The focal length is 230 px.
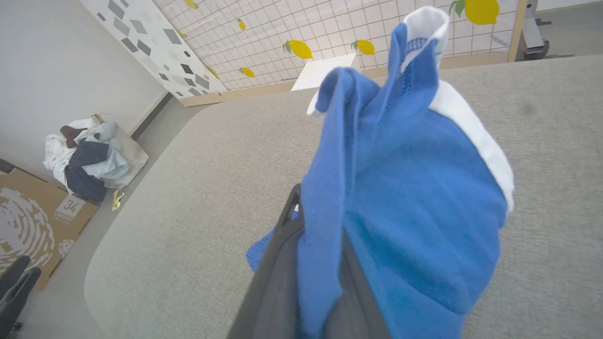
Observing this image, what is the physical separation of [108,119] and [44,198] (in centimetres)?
65.5

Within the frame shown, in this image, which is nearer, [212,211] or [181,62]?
[212,211]

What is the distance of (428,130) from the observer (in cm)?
13.3

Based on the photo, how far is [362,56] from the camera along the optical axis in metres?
0.835

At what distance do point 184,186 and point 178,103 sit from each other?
1683mm

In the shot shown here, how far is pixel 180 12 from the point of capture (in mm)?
953

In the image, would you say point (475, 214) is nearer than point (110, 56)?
Yes

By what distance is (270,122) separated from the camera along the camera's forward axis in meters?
0.409

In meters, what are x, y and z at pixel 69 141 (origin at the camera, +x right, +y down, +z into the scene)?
(-1.266, -0.150, 1.209)

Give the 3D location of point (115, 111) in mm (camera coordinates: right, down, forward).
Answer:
(-1365, -420, 1649)

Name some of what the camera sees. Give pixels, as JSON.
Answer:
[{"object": "cardboard box", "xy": [34, 217]}]

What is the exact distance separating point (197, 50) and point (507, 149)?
4.171 ft

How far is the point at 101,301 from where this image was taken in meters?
0.376

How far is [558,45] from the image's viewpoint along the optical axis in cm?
64.4

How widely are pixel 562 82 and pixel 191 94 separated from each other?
1.633 meters

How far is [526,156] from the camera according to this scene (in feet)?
0.664

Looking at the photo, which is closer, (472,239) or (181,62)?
(472,239)

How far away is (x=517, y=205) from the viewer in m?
0.184
